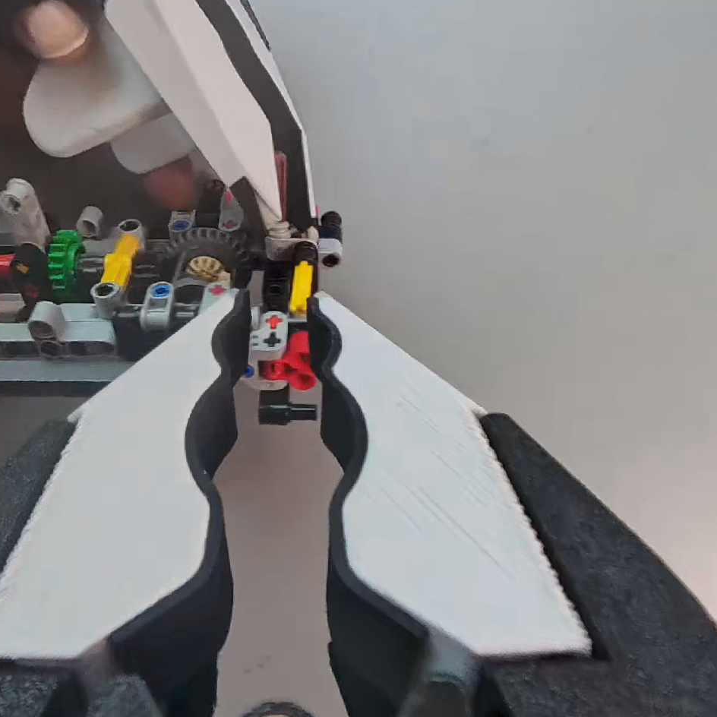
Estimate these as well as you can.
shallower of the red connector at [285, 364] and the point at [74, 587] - The point at [74, 587]
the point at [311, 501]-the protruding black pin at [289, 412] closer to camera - The protruding black pin at [289, 412]
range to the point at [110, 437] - 87 mm
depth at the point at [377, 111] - 255 mm
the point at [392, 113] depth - 256 mm
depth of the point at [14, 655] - 59 mm
